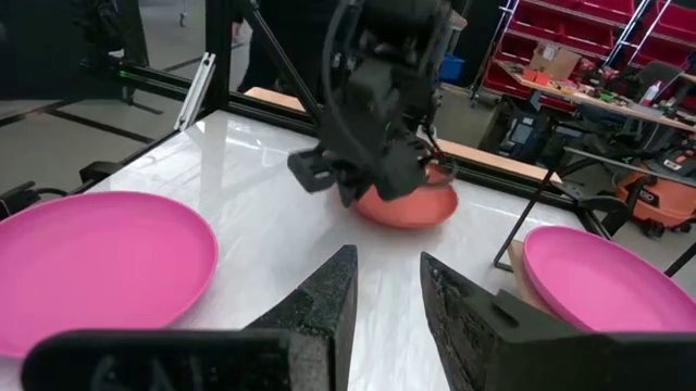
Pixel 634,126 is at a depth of 114.0 inches.
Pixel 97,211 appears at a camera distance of 14.4 inches.
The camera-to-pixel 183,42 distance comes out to 130.0 inches.
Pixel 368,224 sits 19.0 inches from the camera.
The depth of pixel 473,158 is 28.3 inches.
